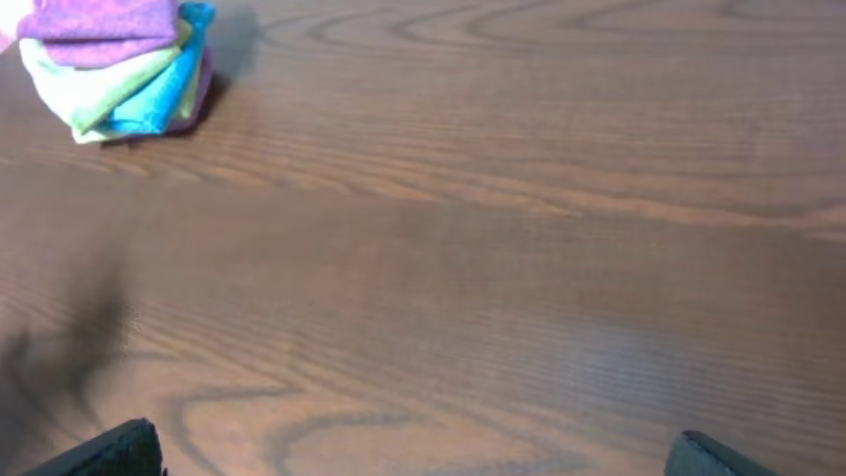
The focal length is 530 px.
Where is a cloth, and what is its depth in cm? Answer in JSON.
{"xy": [100, 26], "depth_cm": 51.9}
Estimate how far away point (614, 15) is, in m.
0.515
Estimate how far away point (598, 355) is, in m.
0.333
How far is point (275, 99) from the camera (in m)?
0.581
